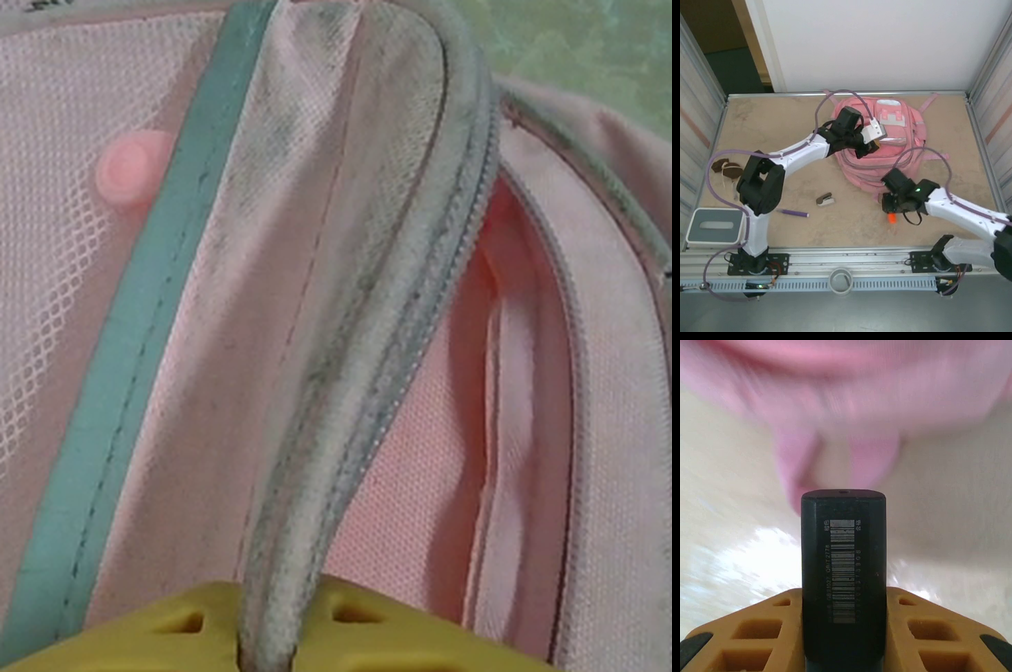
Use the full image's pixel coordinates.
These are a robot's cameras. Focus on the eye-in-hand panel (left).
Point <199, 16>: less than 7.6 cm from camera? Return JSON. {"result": false}
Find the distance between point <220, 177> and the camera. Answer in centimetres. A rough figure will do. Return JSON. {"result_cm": 13}
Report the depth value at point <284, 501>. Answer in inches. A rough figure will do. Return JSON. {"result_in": 3}
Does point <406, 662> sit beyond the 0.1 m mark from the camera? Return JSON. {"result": false}
